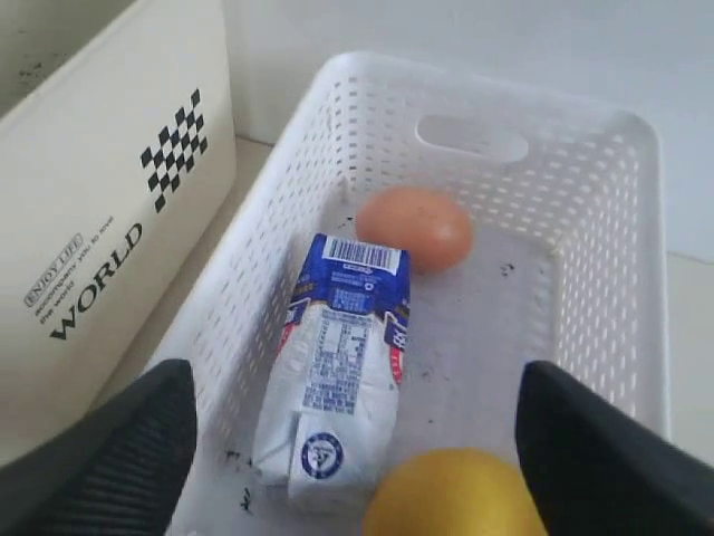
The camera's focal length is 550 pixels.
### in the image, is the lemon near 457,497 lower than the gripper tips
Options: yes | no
yes

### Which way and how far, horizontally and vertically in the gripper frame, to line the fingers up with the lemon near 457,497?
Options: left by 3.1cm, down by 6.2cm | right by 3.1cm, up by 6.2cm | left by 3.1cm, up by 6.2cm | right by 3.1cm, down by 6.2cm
right by 3.1cm, down by 6.2cm

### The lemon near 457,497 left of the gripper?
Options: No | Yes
No

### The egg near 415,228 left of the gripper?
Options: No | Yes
No

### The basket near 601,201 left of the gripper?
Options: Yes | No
No

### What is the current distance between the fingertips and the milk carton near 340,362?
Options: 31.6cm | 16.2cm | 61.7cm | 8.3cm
8.3cm

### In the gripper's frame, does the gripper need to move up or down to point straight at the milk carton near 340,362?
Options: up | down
down

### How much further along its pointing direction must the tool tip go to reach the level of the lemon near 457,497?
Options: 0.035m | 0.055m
0.035m

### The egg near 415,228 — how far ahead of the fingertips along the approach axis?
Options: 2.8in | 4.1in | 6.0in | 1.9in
6.0in

